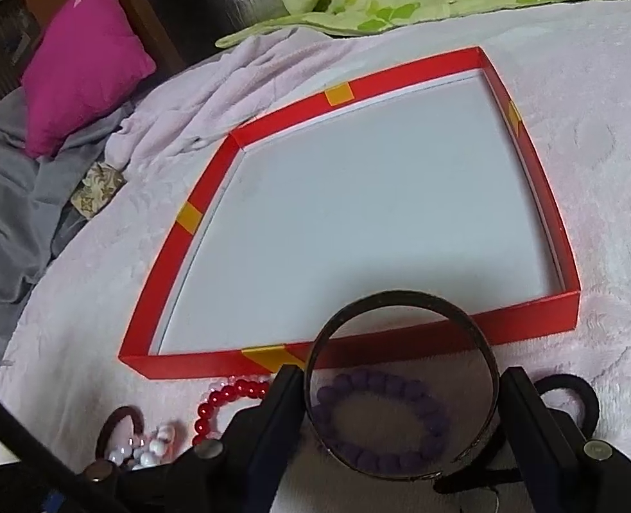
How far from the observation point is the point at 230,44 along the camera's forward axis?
72.9cm

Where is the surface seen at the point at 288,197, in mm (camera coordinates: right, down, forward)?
(-22, -46, 304)

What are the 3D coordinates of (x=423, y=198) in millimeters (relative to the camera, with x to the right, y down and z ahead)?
(65, -36, 231)

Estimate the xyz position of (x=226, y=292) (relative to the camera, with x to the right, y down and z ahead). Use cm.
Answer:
(-6.1, 2.4, 26.6)

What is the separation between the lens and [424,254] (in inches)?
8.00

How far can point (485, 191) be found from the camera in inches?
8.31

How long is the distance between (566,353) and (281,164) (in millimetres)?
280

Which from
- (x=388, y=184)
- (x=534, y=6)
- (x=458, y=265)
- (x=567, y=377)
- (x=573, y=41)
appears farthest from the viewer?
(x=534, y=6)

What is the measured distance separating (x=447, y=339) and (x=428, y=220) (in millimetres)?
86

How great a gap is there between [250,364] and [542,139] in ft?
0.75

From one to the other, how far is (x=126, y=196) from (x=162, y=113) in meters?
0.16

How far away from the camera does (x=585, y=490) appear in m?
0.06

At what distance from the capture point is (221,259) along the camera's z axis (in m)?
0.30

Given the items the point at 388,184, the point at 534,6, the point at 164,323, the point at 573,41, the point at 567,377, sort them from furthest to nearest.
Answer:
the point at 534,6
the point at 573,41
the point at 164,323
the point at 388,184
the point at 567,377

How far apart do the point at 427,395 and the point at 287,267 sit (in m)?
0.13

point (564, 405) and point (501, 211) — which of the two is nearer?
point (564, 405)

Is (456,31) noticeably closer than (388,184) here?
No

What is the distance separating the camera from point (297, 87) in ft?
1.79

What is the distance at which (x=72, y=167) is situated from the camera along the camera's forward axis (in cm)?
68.4

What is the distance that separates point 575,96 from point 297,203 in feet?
0.77

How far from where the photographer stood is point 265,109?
21.88 inches

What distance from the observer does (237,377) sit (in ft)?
0.70
